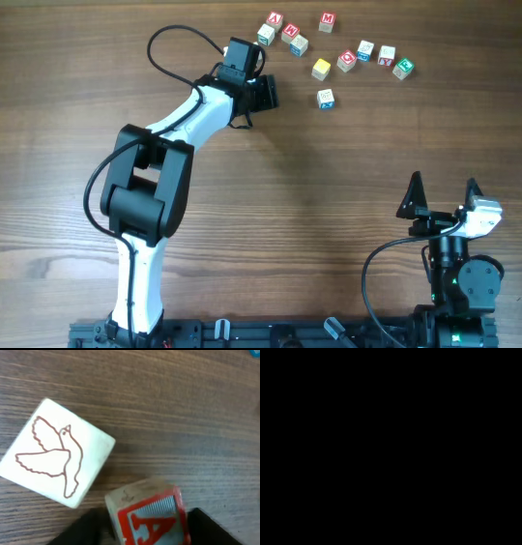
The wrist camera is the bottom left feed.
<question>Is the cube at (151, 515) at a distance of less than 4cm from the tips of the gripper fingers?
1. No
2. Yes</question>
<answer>2</answer>
